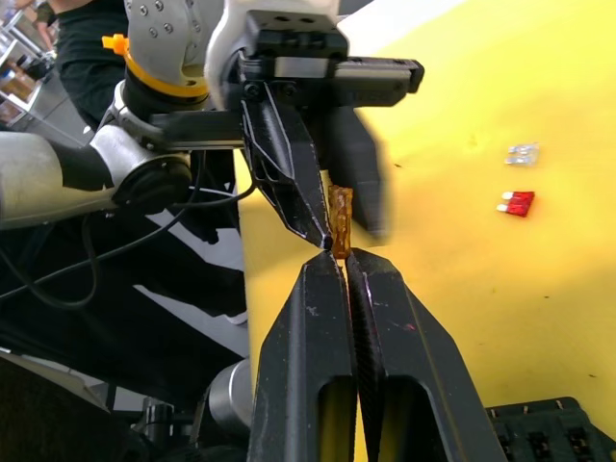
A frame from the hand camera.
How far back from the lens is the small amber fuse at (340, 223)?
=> The small amber fuse at (340, 223) sits about 10 cm away.
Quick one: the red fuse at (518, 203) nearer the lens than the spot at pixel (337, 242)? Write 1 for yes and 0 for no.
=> 0
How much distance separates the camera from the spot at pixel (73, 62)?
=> Somewhere near 82 cm.
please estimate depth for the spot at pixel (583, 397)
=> The depth is 18 cm.
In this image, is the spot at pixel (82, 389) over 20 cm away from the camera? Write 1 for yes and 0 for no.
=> 1
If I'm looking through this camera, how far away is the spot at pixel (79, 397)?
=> Maybe 26 cm.
